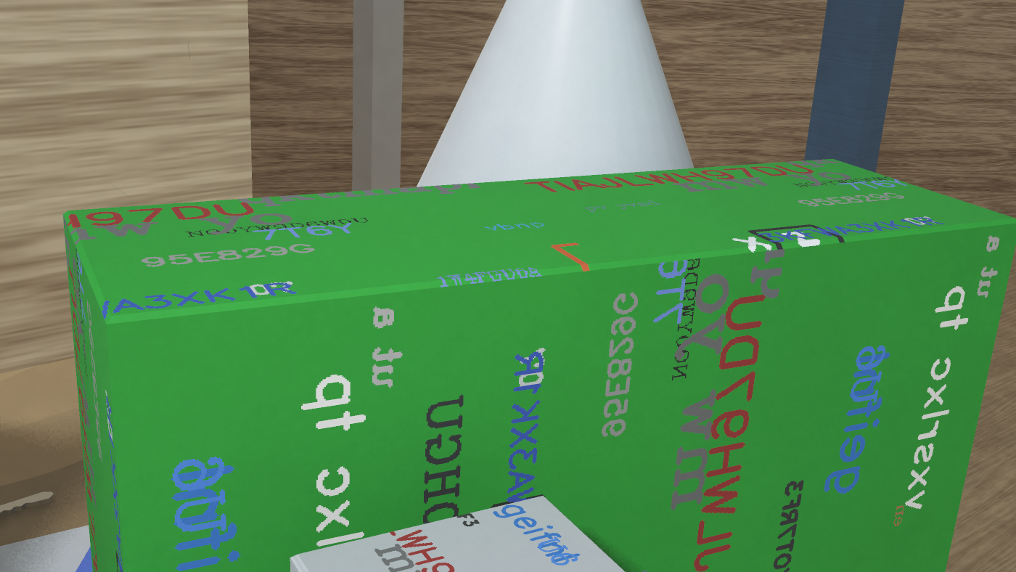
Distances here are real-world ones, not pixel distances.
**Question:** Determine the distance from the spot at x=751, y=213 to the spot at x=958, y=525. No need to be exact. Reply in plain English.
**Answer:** The distance separating the spot at x=751, y=213 and the spot at x=958, y=525 is roughly 1728 mm.

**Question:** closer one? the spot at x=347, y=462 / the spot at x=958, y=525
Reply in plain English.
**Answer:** From the camera's viewpoint, the closer of the spot at x=347, y=462 and the spot at x=958, y=525 is the spot at x=347, y=462.

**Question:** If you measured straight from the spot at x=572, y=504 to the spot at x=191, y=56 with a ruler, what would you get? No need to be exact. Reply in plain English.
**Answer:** The distance of the spot at x=572, y=504 from the spot at x=191, y=56 is about 652 mm.

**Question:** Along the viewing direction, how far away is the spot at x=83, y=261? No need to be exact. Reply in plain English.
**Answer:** The depth of the spot at x=83, y=261 is 164 mm.

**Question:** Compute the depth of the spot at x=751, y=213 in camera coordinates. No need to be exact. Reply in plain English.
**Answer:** The spot at x=751, y=213 appears at a camera distance of 209 mm.

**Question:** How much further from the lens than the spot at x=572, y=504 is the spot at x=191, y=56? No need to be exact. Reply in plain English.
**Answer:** The front-to-back separation from the spot at x=572, y=504 back to the spot at x=191, y=56 is 578 mm.

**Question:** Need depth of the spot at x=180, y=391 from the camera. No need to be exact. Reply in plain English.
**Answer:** The estimated depth of the spot at x=180, y=391 from the camera is 150 mm.

